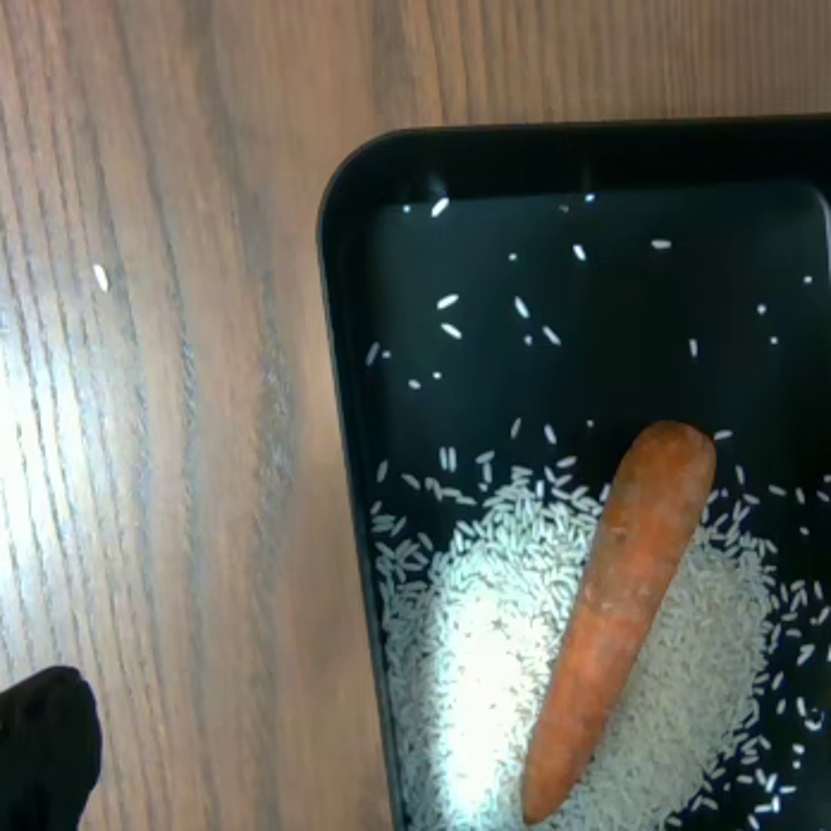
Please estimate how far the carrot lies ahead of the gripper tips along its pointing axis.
112 mm.

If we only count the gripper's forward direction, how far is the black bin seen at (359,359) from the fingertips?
139 mm.

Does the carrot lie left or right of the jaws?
Right.

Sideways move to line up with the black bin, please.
Left: 26 mm.

